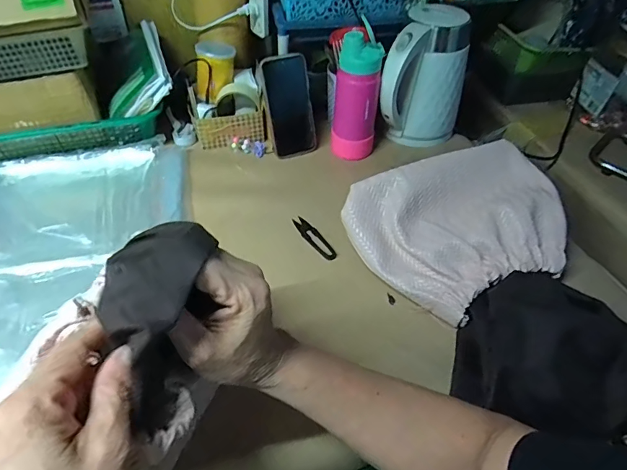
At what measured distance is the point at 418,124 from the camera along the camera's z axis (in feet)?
2.583

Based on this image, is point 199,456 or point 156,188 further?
point 156,188

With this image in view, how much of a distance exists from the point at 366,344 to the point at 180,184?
1.283 ft

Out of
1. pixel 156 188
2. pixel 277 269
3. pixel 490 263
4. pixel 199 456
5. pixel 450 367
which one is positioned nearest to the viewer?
pixel 199 456

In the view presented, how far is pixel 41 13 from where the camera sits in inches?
21.91

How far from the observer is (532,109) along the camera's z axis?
1.008 metres

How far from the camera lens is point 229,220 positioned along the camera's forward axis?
66.2 cm

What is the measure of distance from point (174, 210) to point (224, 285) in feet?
1.449

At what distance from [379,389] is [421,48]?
0.582 meters

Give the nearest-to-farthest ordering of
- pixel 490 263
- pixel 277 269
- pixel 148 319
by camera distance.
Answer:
pixel 148 319 → pixel 490 263 → pixel 277 269

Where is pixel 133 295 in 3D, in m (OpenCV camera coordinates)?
(-0.097, 0.033, 0.229)

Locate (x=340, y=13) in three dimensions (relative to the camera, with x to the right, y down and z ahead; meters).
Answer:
(0.048, -0.395, 0.763)

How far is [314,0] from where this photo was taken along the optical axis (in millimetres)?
744

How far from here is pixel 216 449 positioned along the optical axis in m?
0.415

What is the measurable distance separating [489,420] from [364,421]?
4.19 inches

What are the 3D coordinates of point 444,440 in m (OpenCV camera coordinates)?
(0.102, 0.160, 0.334)

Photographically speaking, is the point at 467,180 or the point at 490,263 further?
the point at 467,180

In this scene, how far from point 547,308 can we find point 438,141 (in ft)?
1.266

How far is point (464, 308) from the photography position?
0.517 m

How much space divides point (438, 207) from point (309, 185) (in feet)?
0.717

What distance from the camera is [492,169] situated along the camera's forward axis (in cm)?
62.4

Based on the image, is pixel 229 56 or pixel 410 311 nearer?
pixel 410 311

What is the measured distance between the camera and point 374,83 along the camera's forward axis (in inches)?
27.60
